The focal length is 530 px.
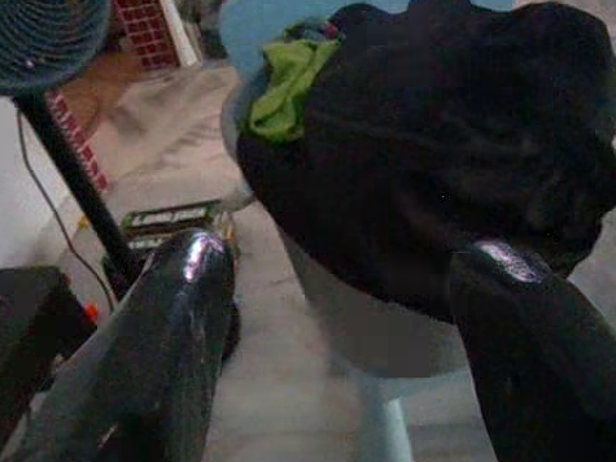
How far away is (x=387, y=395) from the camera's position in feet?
2.087

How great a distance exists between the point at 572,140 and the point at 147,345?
37.0 centimetres

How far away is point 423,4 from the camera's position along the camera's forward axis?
51.4 centimetres

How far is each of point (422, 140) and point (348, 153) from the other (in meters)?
0.055

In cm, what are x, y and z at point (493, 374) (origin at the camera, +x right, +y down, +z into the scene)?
(3.0, 2.3, 8.5)

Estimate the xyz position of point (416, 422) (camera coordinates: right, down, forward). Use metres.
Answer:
(0.179, 0.314, 0.862)

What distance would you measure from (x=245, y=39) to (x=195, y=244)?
57.4 centimetres

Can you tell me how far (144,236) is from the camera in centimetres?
107.8

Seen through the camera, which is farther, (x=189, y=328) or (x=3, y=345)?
(x=3, y=345)

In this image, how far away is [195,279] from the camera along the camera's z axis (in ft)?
0.263

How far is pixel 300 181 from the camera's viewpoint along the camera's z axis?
1.351ft

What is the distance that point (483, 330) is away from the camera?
88 millimetres

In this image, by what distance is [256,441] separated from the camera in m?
0.886

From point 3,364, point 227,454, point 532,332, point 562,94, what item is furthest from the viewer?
point 227,454

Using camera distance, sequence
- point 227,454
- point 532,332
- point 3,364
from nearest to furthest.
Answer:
point 532,332 < point 3,364 < point 227,454

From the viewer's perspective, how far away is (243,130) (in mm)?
492

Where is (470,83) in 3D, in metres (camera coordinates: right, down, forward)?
(0.119, -0.108, 0.387)

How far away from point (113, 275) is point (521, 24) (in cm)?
85.6

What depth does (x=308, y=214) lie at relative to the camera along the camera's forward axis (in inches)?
15.84

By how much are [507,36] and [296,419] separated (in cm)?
70.6

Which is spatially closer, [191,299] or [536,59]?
[191,299]

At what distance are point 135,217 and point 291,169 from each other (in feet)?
2.669

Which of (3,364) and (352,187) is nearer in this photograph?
(352,187)
